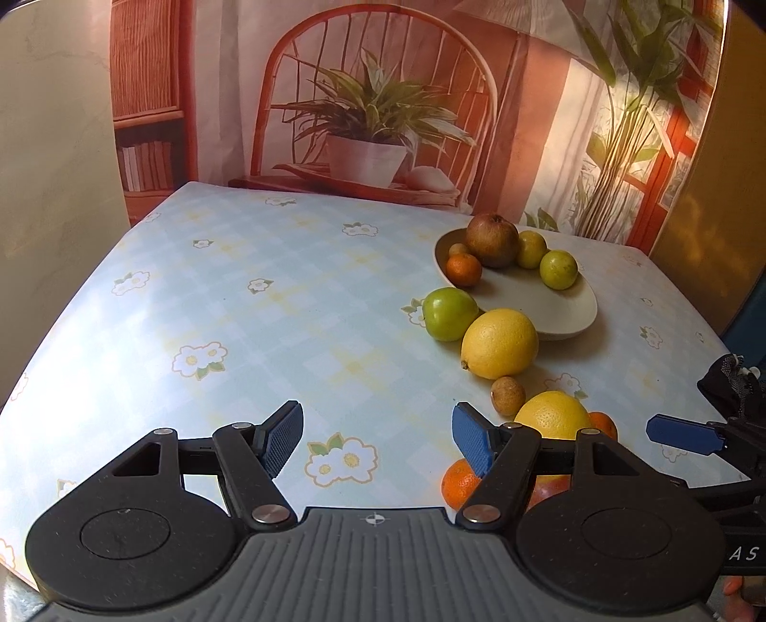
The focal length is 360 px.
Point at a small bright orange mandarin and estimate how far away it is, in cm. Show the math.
Location: (464, 268)
Edges: (444, 270), (481, 270)
Apparent size = 481 − 444 = 37 px
Actual size ≈ 3.8 cm
Depth = focal length × actual size ÷ apparent size = 360 × 3.8 ÷ 37 = 37.0 cm
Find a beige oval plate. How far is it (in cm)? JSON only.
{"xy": [565, 314], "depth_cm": 35.9}
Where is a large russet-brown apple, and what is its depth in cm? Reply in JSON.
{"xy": [490, 236], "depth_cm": 37.4}
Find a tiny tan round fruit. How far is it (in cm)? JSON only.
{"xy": [509, 396], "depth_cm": 24.3}
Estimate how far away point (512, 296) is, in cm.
36.7
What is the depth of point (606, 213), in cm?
62.9
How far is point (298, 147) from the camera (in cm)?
57.1
